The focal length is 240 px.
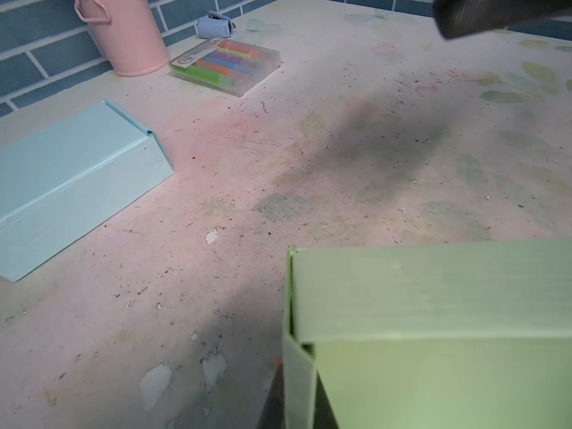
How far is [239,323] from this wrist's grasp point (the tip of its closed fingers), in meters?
0.077

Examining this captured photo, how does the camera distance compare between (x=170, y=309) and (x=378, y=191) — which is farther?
(x=378, y=191)

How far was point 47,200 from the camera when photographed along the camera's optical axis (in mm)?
191

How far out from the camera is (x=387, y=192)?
0.214 m

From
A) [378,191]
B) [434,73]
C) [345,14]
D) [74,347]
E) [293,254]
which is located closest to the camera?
[293,254]

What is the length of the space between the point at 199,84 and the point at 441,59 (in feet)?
1.165

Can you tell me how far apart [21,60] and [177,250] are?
43.7cm

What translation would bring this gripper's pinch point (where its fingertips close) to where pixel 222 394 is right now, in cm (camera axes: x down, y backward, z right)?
(3.9, -4.4, -3.9)

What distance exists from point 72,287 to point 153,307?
7.2 centimetres

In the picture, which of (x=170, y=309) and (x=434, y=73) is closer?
(x=170, y=309)

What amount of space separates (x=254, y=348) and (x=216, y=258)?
72 mm

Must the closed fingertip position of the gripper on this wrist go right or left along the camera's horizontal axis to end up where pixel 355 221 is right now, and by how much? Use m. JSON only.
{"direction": "right", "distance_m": 0.056}

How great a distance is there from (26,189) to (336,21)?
53.5cm

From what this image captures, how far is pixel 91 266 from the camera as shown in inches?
7.82

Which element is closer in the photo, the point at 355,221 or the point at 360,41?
the point at 355,221

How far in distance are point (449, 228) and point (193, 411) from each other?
21.1 centimetres

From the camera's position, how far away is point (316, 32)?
0.467 meters

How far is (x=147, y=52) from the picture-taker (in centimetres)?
40.5

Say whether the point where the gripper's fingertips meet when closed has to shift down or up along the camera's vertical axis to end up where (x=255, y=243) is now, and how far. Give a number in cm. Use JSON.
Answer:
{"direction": "up", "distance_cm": 3.5}

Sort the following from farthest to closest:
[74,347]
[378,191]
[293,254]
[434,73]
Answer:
[434,73] > [378,191] > [74,347] > [293,254]

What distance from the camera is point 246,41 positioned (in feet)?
1.535

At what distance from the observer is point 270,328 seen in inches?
6.03

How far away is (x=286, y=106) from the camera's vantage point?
0.320 metres

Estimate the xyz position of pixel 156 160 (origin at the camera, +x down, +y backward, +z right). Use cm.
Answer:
(-4.7, -23.9, -12.3)

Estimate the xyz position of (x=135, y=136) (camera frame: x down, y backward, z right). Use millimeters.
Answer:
(-65, -228, -135)

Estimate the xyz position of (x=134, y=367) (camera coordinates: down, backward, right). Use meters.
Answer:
(0.090, -0.148, -0.095)

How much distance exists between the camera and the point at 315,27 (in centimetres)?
48.1
